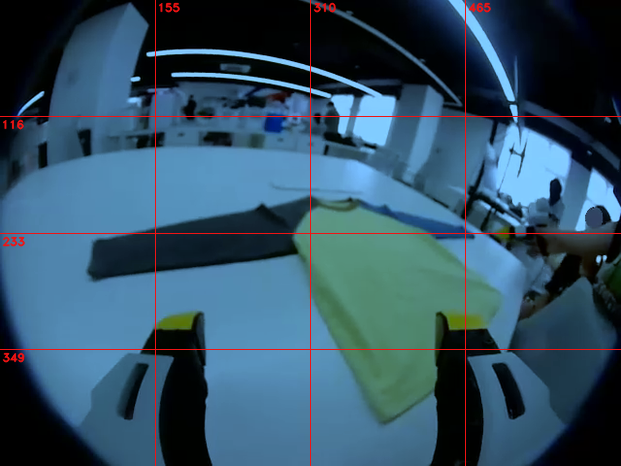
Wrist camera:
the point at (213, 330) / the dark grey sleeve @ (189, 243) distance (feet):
0.5
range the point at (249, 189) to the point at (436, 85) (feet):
16.2
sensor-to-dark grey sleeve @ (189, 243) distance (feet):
0.8
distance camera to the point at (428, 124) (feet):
12.2
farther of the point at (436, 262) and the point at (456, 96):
point at (456, 96)
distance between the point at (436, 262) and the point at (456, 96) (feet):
16.8
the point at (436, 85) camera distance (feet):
10.4
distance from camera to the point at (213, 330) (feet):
0.5
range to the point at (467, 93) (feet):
9.3
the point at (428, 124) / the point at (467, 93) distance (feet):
4.3
